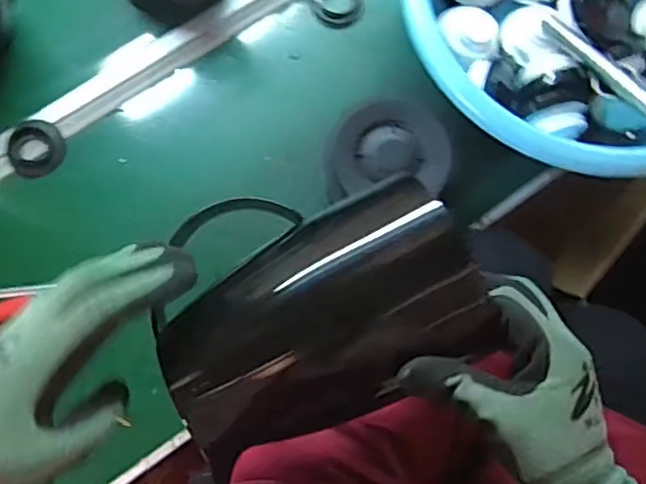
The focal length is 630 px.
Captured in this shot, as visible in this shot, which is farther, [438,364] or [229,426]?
[229,426]

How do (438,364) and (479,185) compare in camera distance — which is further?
(479,185)

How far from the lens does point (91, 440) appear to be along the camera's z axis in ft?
1.111

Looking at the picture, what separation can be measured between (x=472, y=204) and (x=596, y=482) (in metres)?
0.378

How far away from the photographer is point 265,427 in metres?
0.407

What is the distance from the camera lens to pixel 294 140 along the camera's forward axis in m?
0.695

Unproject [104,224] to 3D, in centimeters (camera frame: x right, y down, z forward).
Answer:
(-23.8, -2.2, 68.5)

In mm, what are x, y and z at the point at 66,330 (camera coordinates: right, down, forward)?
(-134, 45, 332)

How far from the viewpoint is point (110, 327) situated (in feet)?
1.136

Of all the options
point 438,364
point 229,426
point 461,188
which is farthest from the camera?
point 461,188

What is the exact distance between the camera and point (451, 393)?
35.4cm

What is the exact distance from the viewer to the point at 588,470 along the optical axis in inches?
13.71

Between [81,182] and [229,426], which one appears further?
[81,182]

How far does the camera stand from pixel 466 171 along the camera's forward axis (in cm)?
67.9

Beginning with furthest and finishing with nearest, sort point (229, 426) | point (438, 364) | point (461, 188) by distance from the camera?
point (461, 188)
point (229, 426)
point (438, 364)

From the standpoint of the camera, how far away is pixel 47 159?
67.3cm

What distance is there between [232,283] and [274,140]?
33.2cm

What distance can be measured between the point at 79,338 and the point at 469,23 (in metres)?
0.519

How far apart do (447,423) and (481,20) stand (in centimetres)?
41.5

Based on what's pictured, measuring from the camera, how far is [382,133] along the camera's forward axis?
0.603 meters

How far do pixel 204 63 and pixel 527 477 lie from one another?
54.6 cm

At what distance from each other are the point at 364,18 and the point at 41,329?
0.519 meters

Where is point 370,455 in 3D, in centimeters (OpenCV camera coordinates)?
(4.1, 18.1, 55.5)
